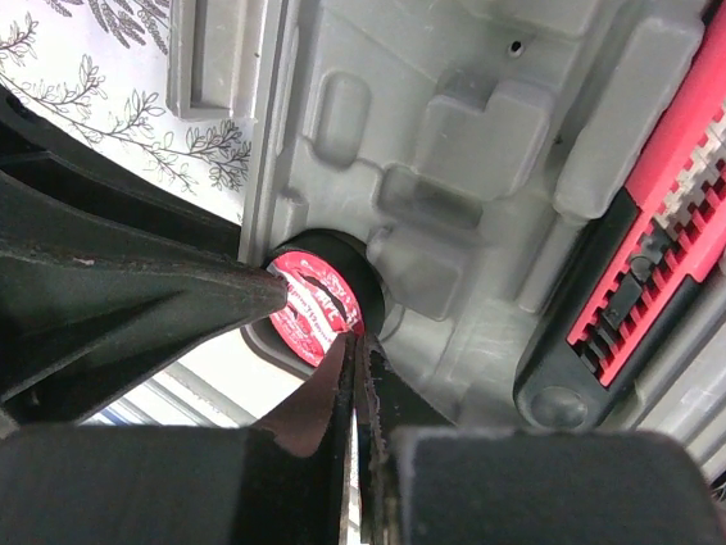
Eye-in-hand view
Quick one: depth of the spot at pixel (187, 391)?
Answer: around 22.7 cm
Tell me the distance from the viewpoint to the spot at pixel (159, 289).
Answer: around 12.6 cm
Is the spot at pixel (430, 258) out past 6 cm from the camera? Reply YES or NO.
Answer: YES
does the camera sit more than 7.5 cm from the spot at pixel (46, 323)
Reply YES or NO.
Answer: YES
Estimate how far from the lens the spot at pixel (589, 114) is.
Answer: around 10.0 cm
